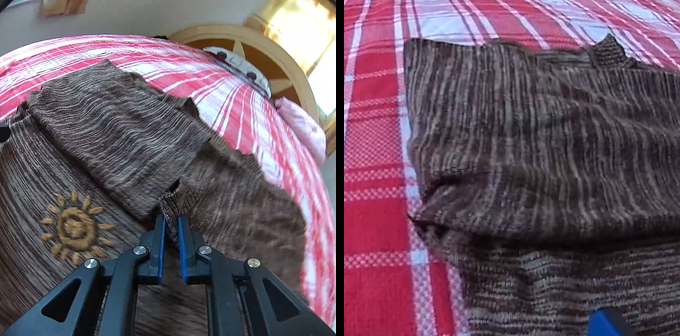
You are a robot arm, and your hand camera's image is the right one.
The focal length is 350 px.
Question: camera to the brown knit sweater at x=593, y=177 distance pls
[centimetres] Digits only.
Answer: 16.1

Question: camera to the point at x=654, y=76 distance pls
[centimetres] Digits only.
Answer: 23.5

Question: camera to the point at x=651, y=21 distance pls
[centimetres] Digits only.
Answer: 44.5

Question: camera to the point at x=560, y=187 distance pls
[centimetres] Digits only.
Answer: 14.5

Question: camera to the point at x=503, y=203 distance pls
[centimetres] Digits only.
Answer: 13.1

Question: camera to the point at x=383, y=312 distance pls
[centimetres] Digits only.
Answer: 11.0

